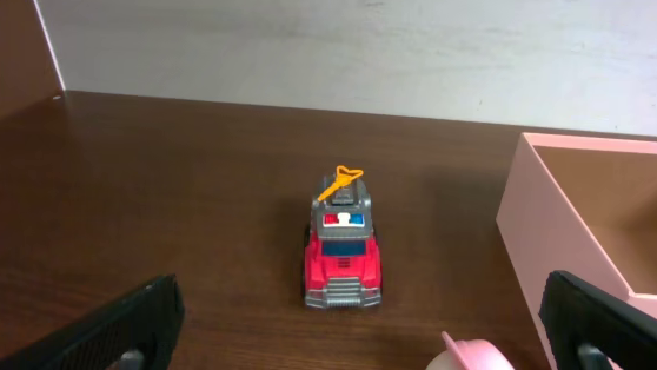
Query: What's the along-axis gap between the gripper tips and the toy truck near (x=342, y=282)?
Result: 13.9 centimeters.
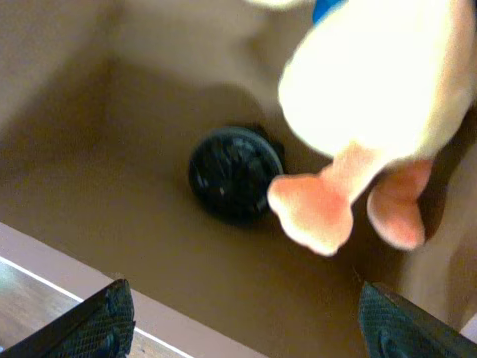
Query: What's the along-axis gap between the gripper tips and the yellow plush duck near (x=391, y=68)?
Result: 3.6 centimeters.
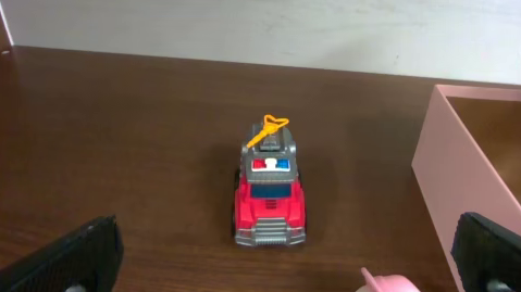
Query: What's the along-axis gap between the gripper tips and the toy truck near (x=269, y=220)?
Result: 14.0 centimeters.
